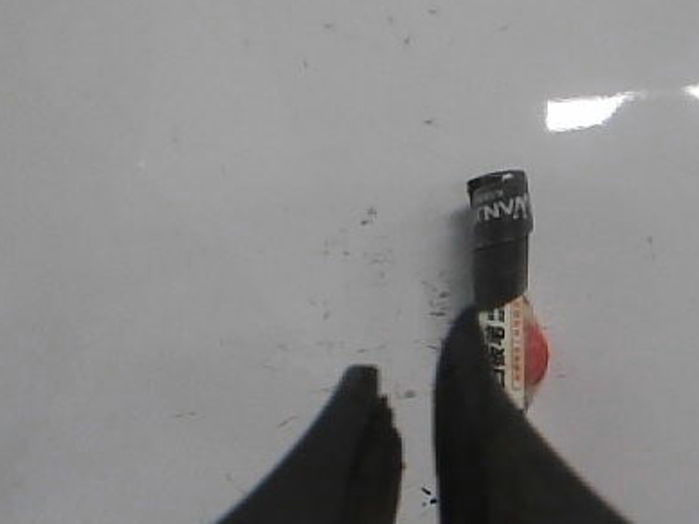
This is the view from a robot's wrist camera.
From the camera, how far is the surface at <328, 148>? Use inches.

12.7in.

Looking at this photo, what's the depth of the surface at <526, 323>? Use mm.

303mm.

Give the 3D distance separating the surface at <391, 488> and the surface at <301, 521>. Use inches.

1.4in.

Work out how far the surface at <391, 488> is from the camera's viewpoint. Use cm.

11.4cm.

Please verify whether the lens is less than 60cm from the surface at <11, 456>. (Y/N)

Y.

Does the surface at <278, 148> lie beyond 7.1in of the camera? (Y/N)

Y.

